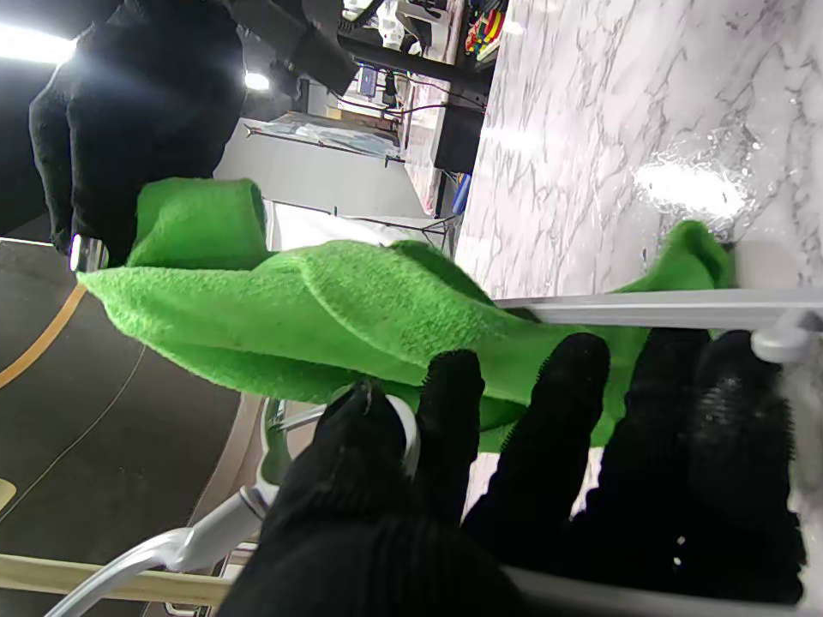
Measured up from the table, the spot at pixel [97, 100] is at 279mm.
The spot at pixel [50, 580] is 310mm above the table.
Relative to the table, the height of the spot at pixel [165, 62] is 261mm.
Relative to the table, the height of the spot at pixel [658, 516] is 96mm.
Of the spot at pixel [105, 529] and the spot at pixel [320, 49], the spot at pixel [105, 529] is higher.
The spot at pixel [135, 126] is 267mm above the table.
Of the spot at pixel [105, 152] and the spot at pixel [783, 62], the spot at pixel [783, 62] is lower.
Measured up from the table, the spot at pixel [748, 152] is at 0mm.
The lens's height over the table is 166mm.
